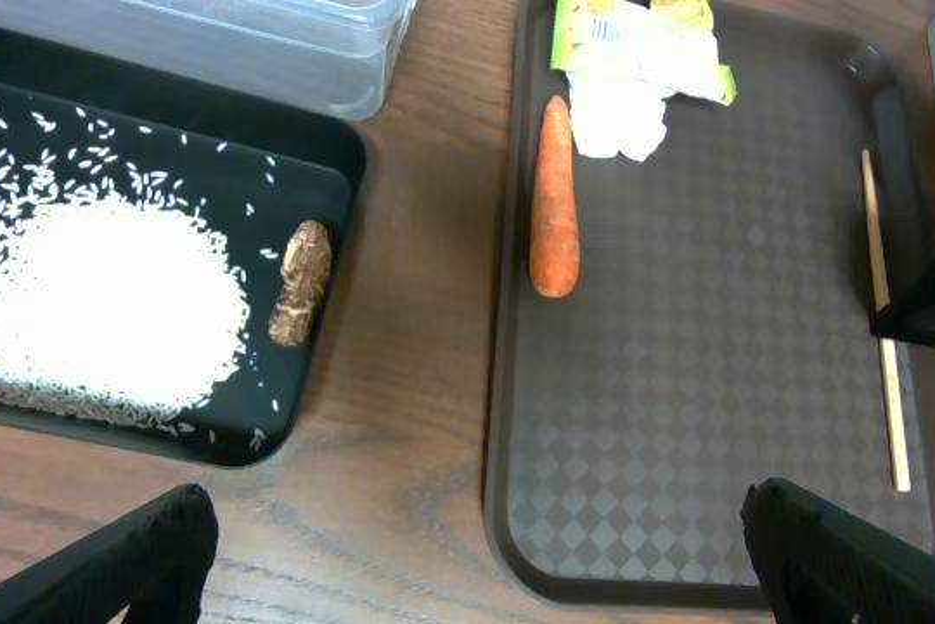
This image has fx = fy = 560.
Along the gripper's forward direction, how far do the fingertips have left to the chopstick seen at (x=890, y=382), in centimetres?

24 cm

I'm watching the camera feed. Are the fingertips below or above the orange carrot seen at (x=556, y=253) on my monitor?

Below

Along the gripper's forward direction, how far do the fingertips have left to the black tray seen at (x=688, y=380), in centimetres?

22 cm

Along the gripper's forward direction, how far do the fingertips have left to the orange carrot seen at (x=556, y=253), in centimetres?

23 cm

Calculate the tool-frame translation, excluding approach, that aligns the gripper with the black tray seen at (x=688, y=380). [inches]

Right: 5 in, then down: 5 in

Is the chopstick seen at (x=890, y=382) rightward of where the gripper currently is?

Yep

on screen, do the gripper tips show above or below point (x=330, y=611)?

Above

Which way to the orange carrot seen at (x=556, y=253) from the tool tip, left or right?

Right

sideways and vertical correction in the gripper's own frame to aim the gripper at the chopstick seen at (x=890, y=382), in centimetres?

Right: 27 cm, then down: 13 cm

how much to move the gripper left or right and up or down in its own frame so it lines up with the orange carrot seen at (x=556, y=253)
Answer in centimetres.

Right: 4 cm, then down: 4 cm

